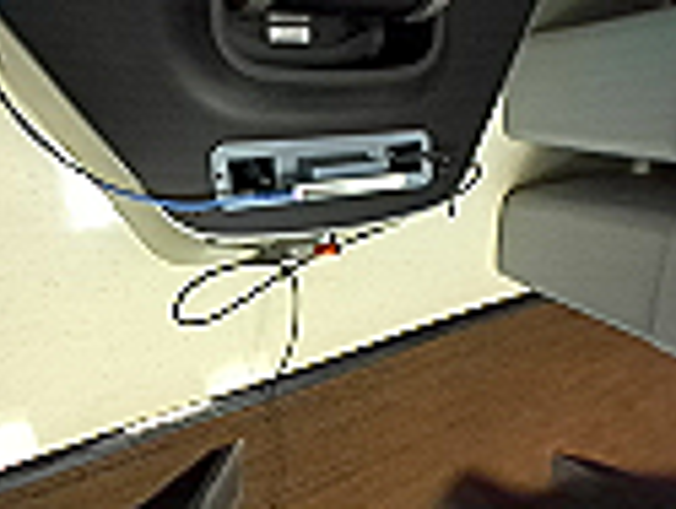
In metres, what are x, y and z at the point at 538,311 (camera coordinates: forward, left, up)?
(1.213, -0.479, -0.137)

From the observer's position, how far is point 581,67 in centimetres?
83.5

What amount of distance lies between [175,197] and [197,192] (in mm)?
17

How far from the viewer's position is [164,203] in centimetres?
35.6

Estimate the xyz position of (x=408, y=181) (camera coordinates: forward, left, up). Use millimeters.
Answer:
(486, -68, 72)

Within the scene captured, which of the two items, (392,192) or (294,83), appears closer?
(294,83)

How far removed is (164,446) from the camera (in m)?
0.82

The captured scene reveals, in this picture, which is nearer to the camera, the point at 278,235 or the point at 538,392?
the point at 278,235

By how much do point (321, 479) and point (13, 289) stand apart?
67.8 cm

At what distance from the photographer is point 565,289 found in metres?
0.96

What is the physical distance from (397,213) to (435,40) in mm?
160

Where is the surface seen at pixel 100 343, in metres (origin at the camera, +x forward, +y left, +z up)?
(0.722, 0.360, -0.135)

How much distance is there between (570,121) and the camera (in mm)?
870

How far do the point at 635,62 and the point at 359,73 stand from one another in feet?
1.87

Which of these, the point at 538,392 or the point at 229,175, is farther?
the point at 538,392

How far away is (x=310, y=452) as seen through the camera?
97.0 centimetres

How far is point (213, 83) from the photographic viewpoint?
374 millimetres

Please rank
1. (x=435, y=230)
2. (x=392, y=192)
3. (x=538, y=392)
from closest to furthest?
(x=392, y=192) < (x=435, y=230) < (x=538, y=392)

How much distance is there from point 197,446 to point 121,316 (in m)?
0.28

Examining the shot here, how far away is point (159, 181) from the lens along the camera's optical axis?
1.215 feet

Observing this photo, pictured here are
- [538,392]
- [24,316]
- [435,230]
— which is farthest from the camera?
[538,392]

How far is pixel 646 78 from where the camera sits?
0.75 meters

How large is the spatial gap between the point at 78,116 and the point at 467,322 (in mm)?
929
